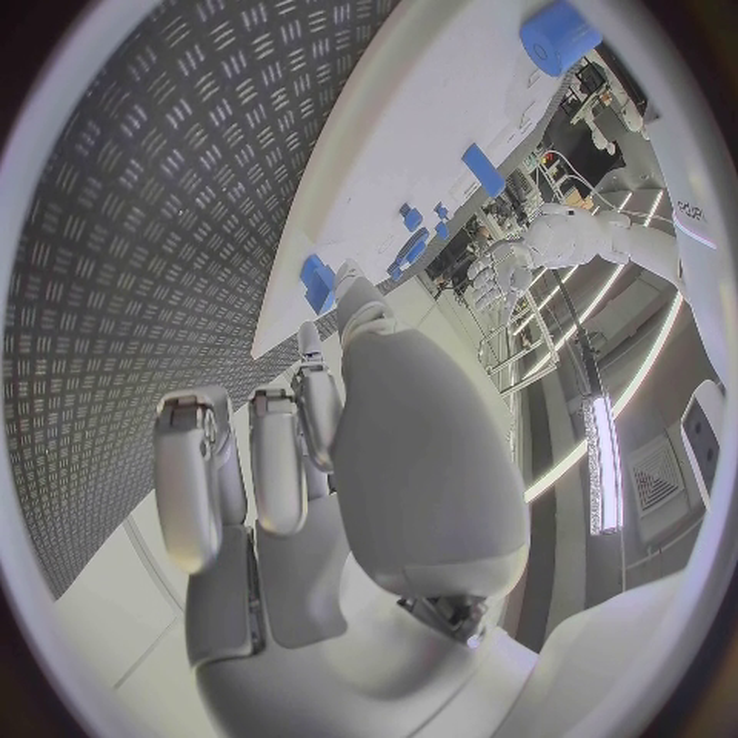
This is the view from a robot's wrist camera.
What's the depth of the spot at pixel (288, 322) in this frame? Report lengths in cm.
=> About 17.6 centimeters.
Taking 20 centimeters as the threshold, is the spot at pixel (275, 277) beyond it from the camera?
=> Nope.
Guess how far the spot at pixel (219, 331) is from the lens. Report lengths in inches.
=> About 4.5 inches.
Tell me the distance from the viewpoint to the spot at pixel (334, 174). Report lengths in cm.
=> About 7.3 centimeters.
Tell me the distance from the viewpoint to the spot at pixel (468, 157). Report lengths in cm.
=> About 11.8 centimeters.
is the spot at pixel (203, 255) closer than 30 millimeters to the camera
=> Nope.
